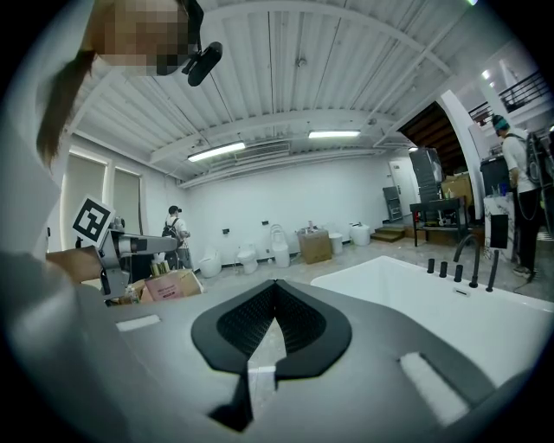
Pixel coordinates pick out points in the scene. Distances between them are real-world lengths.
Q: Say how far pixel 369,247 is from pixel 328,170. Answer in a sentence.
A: I'd say 2.30 m.
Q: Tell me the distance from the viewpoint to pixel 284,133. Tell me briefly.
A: Depth: 2.51 m.
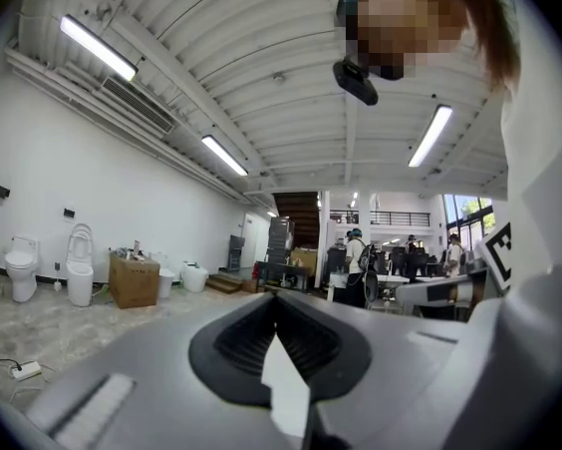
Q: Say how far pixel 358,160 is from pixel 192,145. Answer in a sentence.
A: I'd say 3.03 m.
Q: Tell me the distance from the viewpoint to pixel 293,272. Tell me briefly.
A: Depth: 2.73 m.
